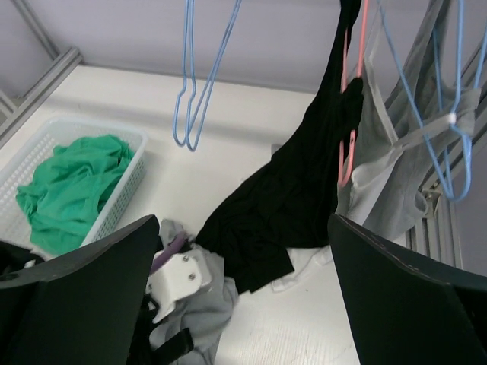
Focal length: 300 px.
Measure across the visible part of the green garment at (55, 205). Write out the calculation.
Actual span ≈ 24.1 cm
Edge pixels: (33, 243), (96, 138)
Span in pixels = √((96 - 33)² + (243 - 138)²) = 122 px
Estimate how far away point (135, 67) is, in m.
0.942
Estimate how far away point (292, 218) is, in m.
0.558
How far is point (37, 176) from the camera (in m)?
0.582
